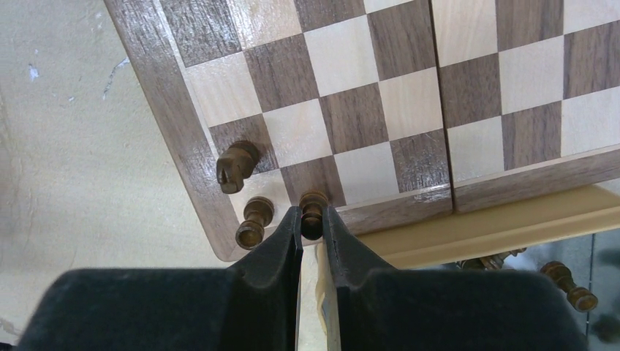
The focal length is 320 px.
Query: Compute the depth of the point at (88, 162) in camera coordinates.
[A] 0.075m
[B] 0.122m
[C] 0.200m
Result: C
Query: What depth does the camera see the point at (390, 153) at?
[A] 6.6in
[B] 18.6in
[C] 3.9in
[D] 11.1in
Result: A
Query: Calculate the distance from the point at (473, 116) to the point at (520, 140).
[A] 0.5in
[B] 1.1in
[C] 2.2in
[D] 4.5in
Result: B
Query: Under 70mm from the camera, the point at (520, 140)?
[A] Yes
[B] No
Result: B
